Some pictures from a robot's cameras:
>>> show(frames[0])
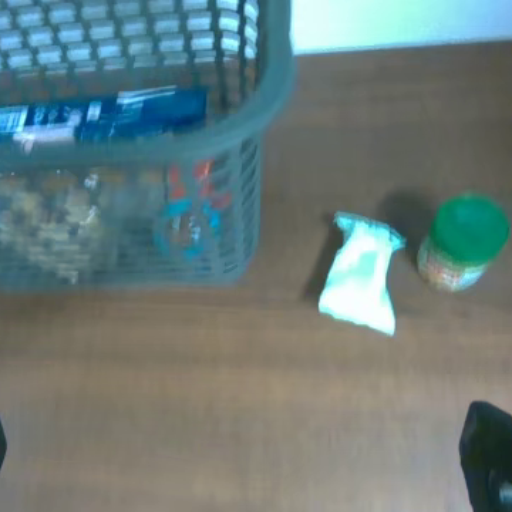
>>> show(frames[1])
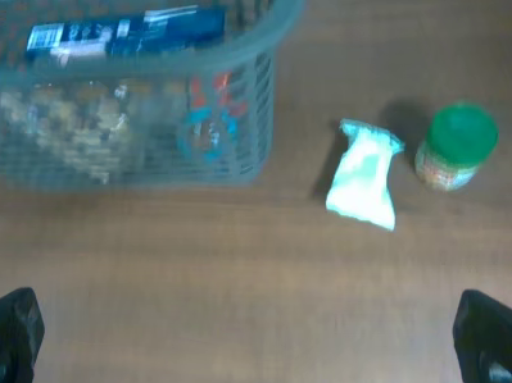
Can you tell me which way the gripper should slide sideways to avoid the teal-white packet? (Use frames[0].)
left
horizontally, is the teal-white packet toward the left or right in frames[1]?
right
